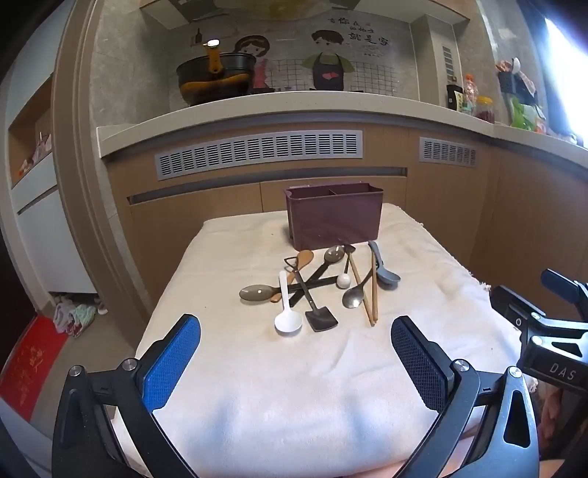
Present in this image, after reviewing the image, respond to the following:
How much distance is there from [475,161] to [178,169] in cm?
99.5

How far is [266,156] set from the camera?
0.561 metres

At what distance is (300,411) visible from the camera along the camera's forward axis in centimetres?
17.2

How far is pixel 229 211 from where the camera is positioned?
62.7cm

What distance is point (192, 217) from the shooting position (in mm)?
623

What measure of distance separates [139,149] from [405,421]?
0.805 m

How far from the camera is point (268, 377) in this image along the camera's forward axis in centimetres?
20.9

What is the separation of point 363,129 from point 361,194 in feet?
0.911

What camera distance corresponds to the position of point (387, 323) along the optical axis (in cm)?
25.8

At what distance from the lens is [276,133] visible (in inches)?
21.03

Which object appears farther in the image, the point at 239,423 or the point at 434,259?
the point at 434,259

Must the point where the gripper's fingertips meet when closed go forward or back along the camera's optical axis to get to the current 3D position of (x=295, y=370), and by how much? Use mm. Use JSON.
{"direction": "forward", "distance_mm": 84}

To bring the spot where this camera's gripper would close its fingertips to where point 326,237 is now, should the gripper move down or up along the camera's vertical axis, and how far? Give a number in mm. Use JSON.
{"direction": "up", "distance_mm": 56}

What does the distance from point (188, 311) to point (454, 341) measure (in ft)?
1.200

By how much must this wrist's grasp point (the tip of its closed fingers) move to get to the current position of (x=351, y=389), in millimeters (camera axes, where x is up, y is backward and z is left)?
(-105, -58, -56)

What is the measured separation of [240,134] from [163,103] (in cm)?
73.4

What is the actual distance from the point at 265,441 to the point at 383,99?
70.9cm

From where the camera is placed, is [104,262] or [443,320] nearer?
[443,320]

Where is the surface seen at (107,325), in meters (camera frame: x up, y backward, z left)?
(-0.438, -0.907, 1.077)

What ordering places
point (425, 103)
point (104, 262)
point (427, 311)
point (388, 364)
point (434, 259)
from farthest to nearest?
point (104, 262) > point (425, 103) > point (434, 259) > point (427, 311) > point (388, 364)

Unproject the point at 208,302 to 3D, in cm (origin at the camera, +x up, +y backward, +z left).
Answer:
(-8.1, -31.6, 13.0)

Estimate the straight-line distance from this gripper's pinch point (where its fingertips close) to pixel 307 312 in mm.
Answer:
169

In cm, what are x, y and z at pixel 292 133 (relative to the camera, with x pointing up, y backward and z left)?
(30.1, -53.6, 0.7)

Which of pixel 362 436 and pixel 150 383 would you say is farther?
pixel 362 436

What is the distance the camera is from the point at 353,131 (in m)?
0.541

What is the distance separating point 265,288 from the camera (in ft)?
1.040

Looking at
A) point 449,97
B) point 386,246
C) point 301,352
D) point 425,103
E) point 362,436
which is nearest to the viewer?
point 362,436
